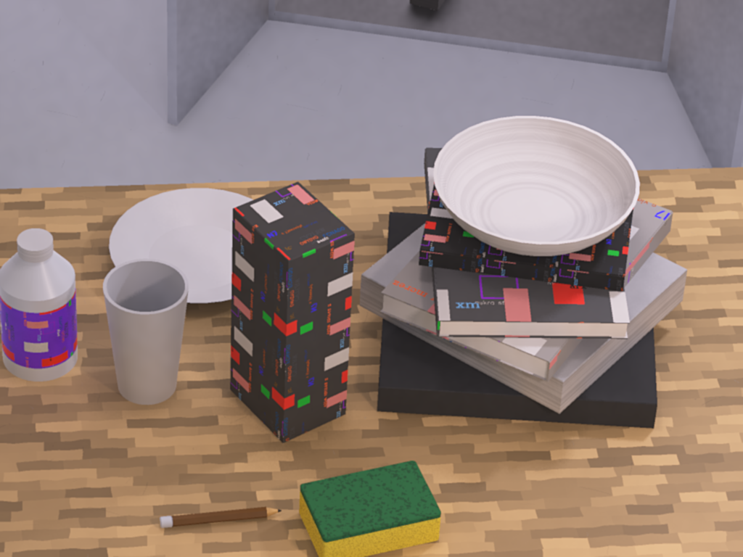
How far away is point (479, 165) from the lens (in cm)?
243.3

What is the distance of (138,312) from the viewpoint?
2312 millimetres

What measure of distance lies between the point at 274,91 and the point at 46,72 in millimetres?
316

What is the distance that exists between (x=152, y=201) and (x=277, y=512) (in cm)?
40.4

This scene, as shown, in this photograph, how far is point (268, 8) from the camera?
12.925ft

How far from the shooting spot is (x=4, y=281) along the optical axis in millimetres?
2359

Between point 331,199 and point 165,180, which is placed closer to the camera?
point 331,199

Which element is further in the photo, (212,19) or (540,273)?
(212,19)

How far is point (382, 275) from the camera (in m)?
2.432

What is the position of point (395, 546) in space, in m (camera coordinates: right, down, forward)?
(0.020, 0.218, 2.268)

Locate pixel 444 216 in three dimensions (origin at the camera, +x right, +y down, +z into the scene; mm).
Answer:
(63, -53, 2405)

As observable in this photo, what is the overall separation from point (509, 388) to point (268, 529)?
0.252m

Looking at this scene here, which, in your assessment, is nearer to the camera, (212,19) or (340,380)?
(340,380)

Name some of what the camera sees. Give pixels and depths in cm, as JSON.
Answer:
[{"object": "bottle", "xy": [38, 310], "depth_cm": 235.5}, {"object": "box", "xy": [290, 310], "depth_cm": 226.8}]

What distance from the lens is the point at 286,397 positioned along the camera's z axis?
7.640ft

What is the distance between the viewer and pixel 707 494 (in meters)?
2.337

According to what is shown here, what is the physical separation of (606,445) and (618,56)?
159.2 centimetres

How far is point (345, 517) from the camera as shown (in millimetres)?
2252
